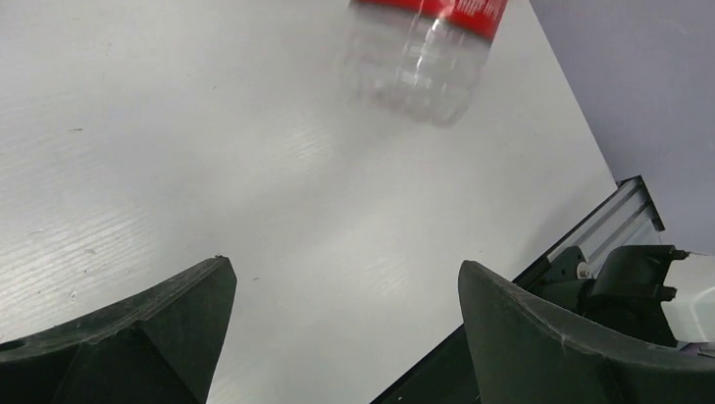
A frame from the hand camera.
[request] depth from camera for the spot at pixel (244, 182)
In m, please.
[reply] The spot at pixel (244, 182) sits about 0.357m away.
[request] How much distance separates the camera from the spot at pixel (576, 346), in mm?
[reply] Roughly 72mm from the viewpoint.
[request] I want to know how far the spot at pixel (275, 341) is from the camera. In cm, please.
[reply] About 33.9cm.
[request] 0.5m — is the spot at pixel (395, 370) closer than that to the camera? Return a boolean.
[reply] True
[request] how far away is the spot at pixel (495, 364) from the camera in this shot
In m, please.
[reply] Depth: 0.105m.
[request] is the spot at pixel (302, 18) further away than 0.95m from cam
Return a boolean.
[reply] False
